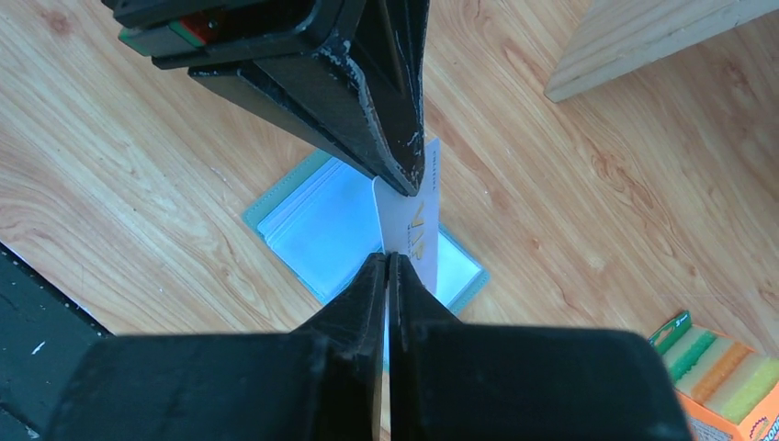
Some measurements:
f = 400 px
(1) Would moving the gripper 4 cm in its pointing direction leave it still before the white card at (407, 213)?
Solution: No.
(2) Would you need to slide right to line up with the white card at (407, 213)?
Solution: Yes.
